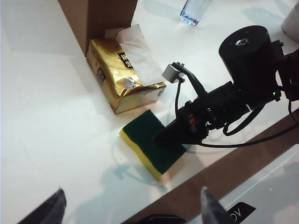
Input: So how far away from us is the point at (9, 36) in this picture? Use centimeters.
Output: It's about 40.2 cm away.
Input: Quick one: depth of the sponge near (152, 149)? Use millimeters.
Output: It's roughly 353 mm from the lens.
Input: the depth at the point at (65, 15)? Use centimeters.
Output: The point at (65, 15) sits about 47.0 cm away.
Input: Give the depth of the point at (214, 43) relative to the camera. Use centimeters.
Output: It's 62.3 cm away.
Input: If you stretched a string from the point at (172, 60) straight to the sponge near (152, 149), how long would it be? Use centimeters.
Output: That's roughly 25.9 cm.
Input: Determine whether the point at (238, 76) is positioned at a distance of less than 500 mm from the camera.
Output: yes
